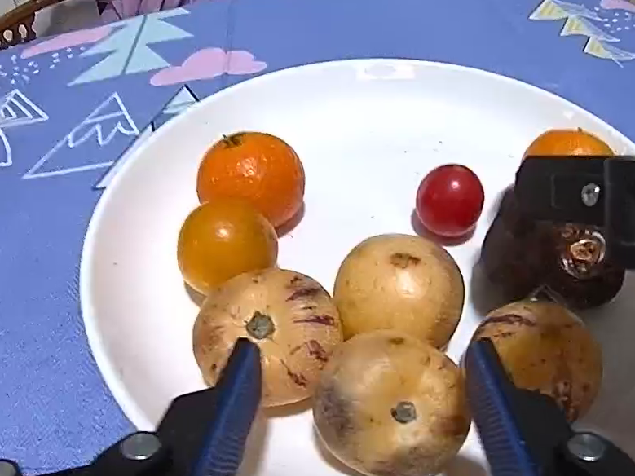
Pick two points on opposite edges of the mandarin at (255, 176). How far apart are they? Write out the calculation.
Actual span ≈ 4.6 cm
Edge pixels: (203, 155), (304, 196)
Apparent span = √((304 − 203)² + (196 − 155)²) = 109 px
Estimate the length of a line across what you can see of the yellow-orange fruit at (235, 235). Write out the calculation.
Actual span ≈ 3.6 cm
Edge pixels: (178, 266), (267, 219)
Apparent span = √((267 − 178)² + (266 − 219)²) = 101 px
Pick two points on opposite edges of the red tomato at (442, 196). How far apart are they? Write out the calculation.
Actual span ≈ 2.8 cm
Edge pixels: (420, 185), (479, 215)
Apparent span = √((479 − 420)² + (215 − 185)²) = 66 px
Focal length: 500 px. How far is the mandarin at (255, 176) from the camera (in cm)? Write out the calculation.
Depth = focal length × actual span ÷ apparent span = 500 × 4.6 ÷ 109 = 21.1 cm
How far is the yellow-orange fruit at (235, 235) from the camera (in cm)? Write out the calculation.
Depth = focal length × actual span ÷ apparent span = 500 × 3.6 ÷ 101 = 17.8 cm
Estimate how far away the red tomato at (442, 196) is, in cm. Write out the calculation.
Depth = focal length × actual span ÷ apparent span = 500 × 2.8 ÷ 66 = 21.2 cm
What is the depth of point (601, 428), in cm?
14.5
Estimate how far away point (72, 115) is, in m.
0.308
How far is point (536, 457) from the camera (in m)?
0.076
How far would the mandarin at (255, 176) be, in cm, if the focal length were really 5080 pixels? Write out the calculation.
Depth = focal length × actual span ÷ apparent span = 5080 × 4.6 ÷ 109 = 214.4 cm
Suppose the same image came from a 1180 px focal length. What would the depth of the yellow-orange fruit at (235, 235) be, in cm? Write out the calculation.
Depth = focal length × actual span ÷ apparent span = 1180 × 3.6 ÷ 101 = 42.1 cm
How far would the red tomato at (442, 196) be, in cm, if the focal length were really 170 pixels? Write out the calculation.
Depth = focal length × actual span ÷ apparent span = 170 × 2.8 ÷ 66 = 7.2 cm
